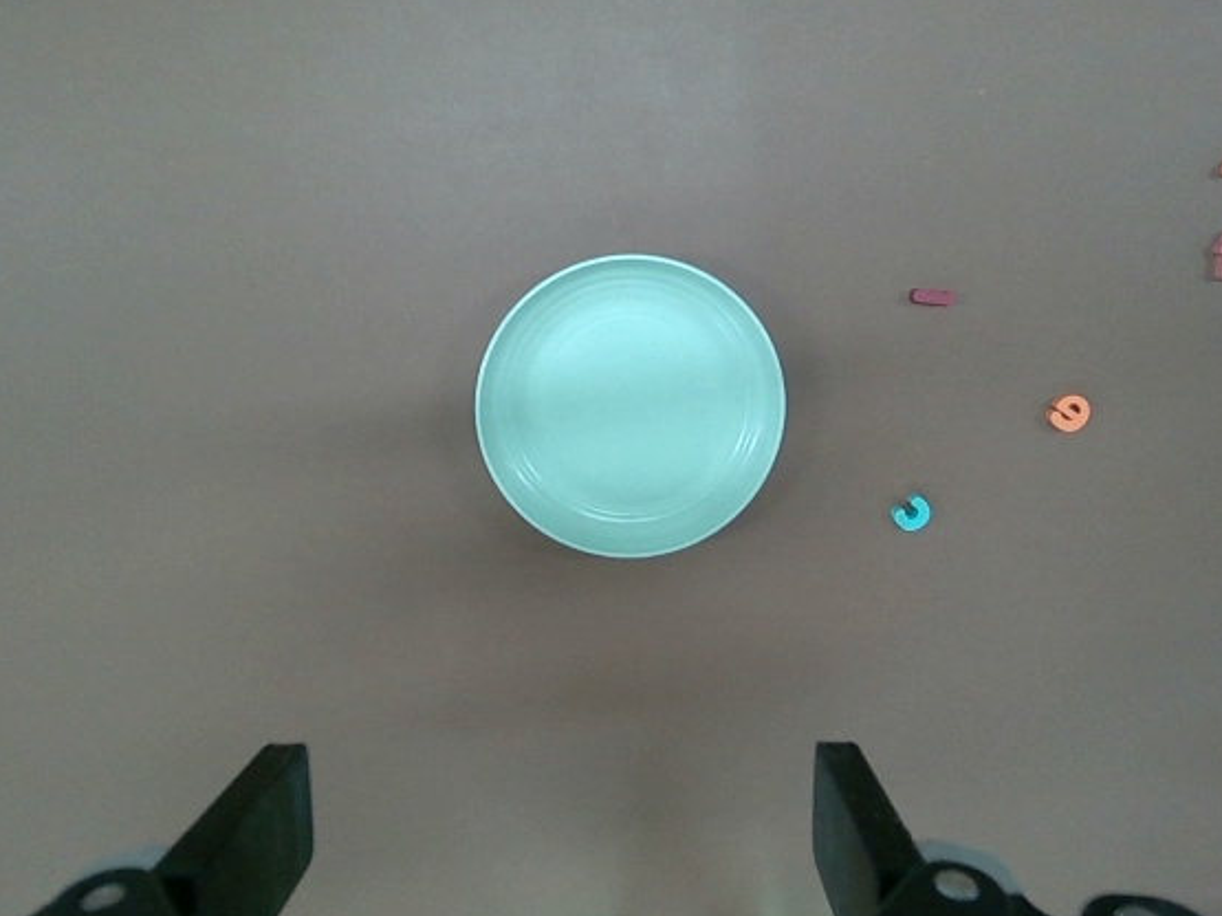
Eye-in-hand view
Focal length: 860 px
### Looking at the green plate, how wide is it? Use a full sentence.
The width across the green plate works out to 19.7 cm.

